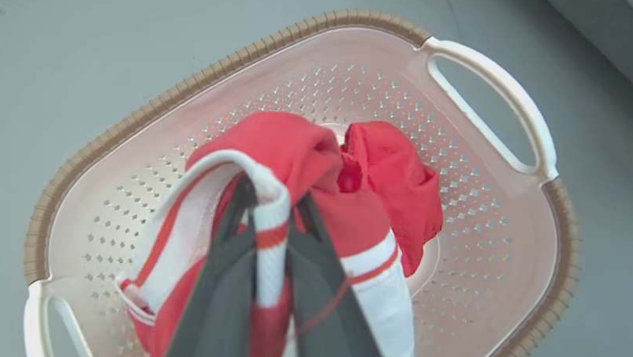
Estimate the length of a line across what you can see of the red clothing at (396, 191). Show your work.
Real span ~ 10.3 cm
Edges: (348, 128), (432, 238)
Span in pixels = sqrt((432 - 348)**2 + (238 - 128)**2) = 138 px
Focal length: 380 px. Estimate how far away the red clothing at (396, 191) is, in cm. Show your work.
Distance from the camera = focal length * real span / span in pixels = 380 * 10.3 / 138 = 28.4 cm
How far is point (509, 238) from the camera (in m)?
0.253
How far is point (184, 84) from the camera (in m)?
0.241
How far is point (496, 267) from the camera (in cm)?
25.8
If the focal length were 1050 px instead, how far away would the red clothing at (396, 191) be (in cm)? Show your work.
Distance from the camera = focal length * real span / span in pixels = 1050 * 10.3 / 138 = 78.4 cm
